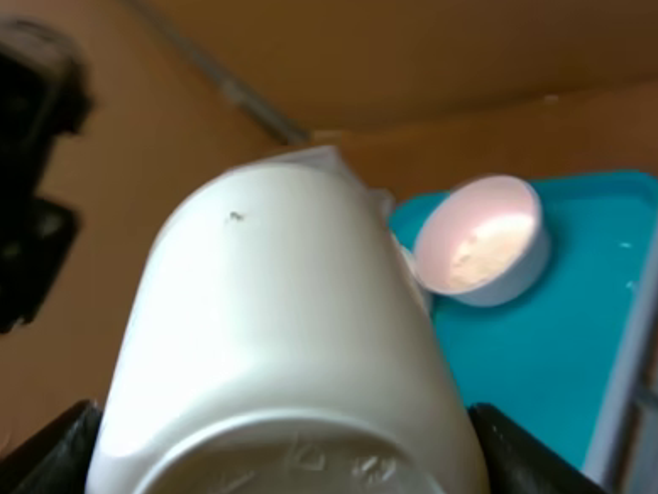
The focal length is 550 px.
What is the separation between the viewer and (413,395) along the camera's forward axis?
0.073 meters

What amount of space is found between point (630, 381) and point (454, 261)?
26.3 centimetres

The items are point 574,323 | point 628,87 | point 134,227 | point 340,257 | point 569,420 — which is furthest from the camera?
point 134,227

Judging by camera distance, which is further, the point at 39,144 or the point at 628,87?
the point at 628,87

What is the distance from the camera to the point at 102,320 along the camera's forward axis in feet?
3.173

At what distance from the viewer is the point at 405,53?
0.653m

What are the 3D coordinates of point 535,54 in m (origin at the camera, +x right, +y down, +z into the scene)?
(0.204, -0.191, 0.556)

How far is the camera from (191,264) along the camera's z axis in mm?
89

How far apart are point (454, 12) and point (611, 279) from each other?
304 millimetres

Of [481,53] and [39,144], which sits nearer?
[39,144]

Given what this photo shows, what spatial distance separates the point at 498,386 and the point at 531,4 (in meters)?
0.336

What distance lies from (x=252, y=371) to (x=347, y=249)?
0.104 ft

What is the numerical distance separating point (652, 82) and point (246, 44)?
21.72 inches

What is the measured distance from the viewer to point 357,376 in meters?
0.071

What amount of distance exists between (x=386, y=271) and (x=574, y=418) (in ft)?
1.129

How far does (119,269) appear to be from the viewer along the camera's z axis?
3.192 feet

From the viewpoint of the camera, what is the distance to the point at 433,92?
27.36 inches

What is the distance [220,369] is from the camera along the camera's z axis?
0.069 meters

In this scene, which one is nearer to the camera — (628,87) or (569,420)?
(569,420)

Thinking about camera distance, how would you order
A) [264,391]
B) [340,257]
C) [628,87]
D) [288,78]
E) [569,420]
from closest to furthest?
[264,391] < [340,257] < [569,420] < [628,87] < [288,78]

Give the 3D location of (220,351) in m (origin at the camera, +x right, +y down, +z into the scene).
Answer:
(-0.014, 0.014, 0.072)

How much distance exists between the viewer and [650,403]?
0.923 feet

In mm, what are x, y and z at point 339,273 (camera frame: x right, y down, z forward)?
(1, 4, 87)
